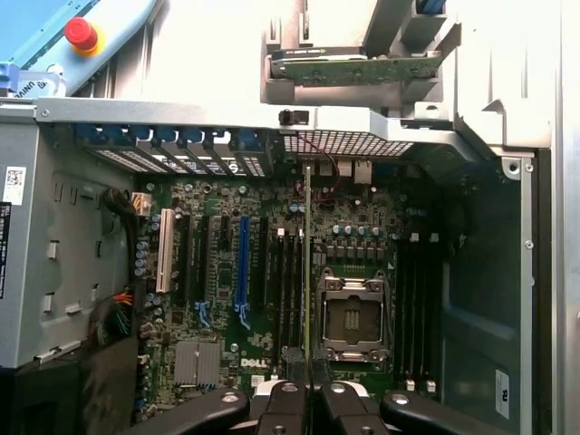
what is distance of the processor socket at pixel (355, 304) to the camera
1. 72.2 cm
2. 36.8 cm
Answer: 2.
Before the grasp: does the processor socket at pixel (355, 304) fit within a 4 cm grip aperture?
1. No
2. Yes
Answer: 1.
